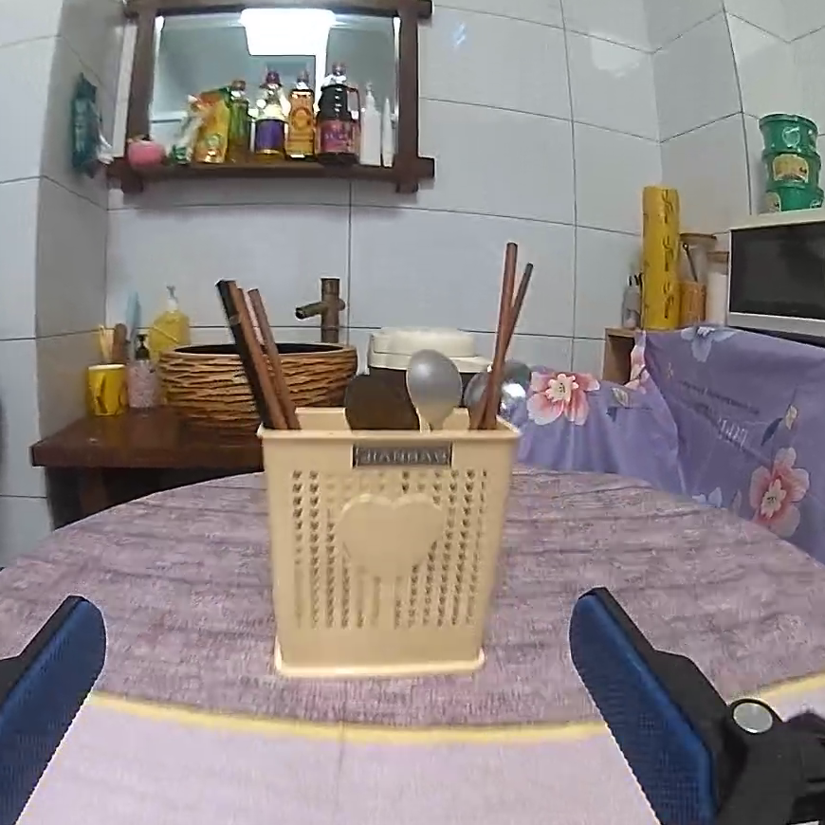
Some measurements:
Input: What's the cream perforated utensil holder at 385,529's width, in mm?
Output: 129 mm
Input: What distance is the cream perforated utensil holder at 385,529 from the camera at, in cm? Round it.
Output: 31 cm
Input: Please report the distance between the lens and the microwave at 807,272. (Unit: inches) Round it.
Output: 31 in
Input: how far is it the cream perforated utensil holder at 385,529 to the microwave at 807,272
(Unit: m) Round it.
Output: 1.02 m
